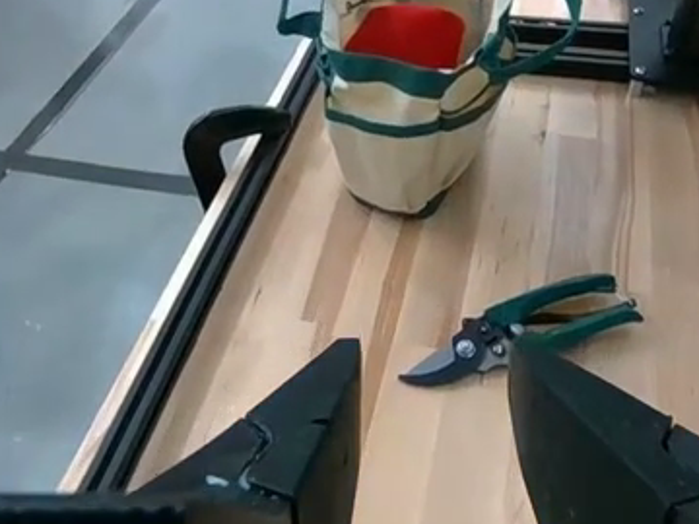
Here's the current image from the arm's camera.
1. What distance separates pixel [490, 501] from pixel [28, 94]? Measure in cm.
234.8
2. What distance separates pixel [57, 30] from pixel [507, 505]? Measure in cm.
270.6
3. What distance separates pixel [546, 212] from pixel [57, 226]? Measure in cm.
161.3
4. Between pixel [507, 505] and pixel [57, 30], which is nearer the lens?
pixel [507, 505]
